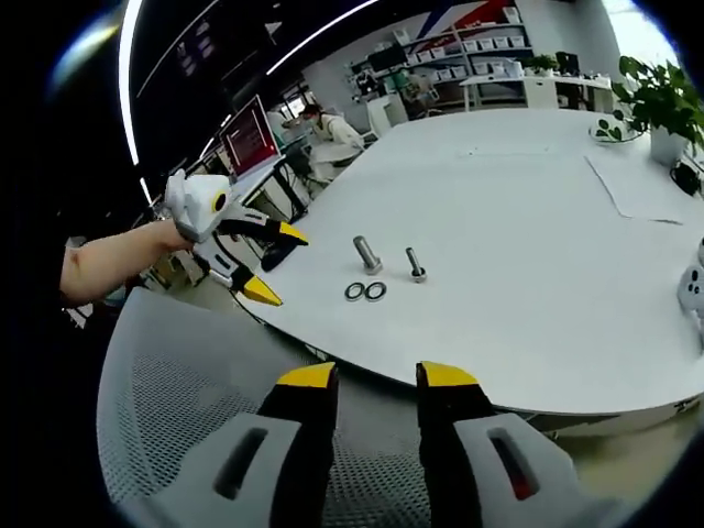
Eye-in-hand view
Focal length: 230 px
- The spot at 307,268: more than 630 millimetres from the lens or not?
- Nope.
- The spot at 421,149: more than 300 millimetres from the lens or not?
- Yep.
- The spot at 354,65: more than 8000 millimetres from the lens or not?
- Nope.
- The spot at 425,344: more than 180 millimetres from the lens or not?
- Yep.
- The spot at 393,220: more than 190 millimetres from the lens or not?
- Yep.
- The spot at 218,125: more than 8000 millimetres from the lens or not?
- Nope.
